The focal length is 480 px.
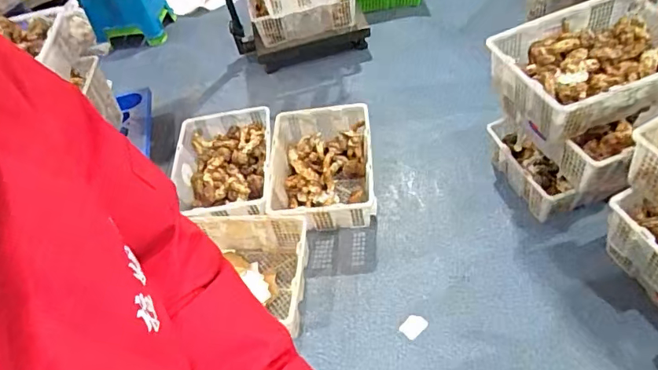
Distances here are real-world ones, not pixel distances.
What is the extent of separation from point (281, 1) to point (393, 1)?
0.643m

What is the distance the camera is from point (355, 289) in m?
1.482

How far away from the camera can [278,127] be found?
178.5 centimetres

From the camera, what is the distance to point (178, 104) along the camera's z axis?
234.1cm

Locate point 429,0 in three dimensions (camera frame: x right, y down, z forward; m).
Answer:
(0.543, -0.999, 2.580)

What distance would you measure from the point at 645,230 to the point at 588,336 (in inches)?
13.63

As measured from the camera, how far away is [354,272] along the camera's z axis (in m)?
1.515

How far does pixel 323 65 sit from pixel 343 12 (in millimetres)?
257

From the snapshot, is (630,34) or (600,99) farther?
(630,34)

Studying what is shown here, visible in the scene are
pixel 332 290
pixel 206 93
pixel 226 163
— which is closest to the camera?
pixel 332 290

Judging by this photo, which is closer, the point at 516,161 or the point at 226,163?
the point at 516,161

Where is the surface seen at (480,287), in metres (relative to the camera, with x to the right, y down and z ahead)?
(0.443, 0.298, 1.423)

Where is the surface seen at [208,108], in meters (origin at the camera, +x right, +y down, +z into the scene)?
(-0.569, -0.365, 2.269)

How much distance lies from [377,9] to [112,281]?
2.351m

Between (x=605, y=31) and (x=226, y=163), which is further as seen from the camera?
(x=226, y=163)

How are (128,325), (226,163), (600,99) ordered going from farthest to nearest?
1. (226,163)
2. (600,99)
3. (128,325)

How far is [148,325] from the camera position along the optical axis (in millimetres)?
265

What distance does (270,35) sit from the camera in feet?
6.861

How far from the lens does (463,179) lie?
166.9 centimetres

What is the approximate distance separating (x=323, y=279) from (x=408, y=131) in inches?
27.57

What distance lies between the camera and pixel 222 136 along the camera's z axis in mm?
1879

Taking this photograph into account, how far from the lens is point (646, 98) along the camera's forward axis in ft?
4.113

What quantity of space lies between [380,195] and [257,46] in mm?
1000
